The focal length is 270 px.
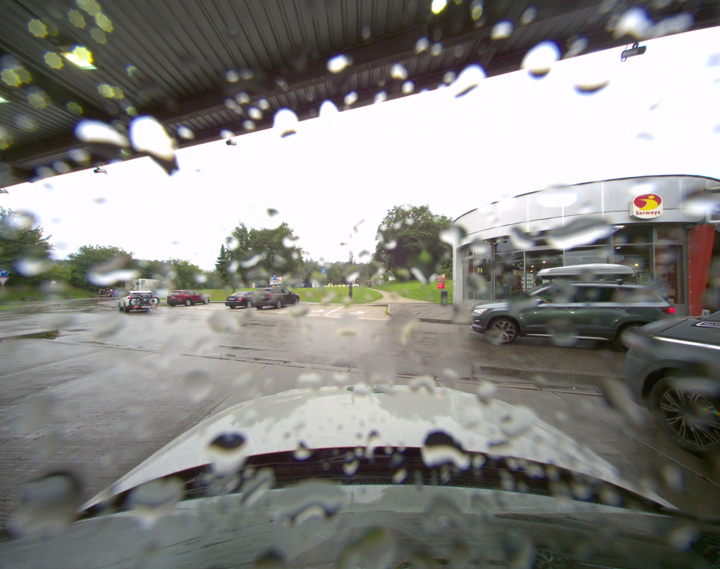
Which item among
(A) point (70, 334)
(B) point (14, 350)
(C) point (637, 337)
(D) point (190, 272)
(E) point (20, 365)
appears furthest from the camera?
(D) point (190, 272)

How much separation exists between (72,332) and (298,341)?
338 inches

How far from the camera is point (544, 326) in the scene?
21.6 feet

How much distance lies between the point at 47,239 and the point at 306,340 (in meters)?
59.0

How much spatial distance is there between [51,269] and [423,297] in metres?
61.0

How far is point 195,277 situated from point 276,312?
249 feet

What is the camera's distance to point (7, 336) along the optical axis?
8.05 meters

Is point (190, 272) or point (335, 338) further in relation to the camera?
point (190, 272)

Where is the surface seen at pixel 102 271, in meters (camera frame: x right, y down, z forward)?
(-53.55, -2.24, 54.95)

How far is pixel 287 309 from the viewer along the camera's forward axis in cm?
1979

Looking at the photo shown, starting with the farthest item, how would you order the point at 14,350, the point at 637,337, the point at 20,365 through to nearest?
the point at 14,350 > the point at 20,365 > the point at 637,337

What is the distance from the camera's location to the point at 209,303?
1258 inches

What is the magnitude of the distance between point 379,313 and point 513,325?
329 inches

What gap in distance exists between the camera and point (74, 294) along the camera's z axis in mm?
49377

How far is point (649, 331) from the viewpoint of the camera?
9.02ft

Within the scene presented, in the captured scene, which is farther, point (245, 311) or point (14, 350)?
point (245, 311)

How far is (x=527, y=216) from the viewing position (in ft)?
40.2

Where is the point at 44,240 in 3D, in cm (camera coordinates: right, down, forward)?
(-4932, -647, 4140)

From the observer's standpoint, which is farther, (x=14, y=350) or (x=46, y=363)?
(x=14, y=350)

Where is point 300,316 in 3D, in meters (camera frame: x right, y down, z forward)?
(-3.50, 1.79, 14.65)

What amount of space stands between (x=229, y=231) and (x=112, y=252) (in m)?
27.8

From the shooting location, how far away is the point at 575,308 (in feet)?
20.8

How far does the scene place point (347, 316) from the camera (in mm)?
14129
